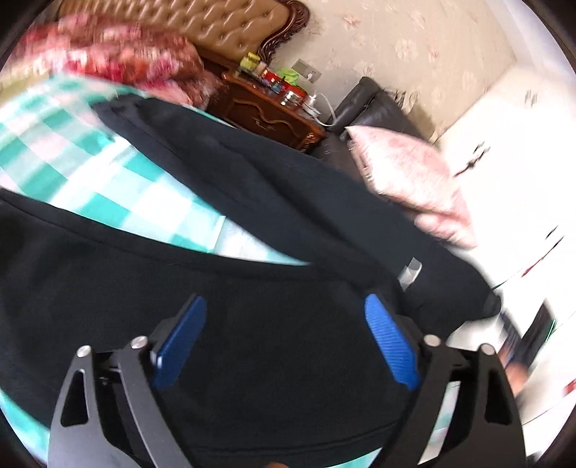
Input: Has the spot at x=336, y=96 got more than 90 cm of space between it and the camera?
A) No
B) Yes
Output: B) Yes
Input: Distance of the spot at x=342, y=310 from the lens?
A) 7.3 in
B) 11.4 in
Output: B) 11.4 in
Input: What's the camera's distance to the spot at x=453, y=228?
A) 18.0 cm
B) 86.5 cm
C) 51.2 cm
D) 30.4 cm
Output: B) 86.5 cm
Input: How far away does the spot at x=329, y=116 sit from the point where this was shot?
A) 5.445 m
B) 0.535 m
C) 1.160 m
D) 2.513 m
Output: C) 1.160 m
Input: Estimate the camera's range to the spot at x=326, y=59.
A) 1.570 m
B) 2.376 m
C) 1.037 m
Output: C) 1.037 m
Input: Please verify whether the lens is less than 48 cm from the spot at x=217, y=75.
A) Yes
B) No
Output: B) No
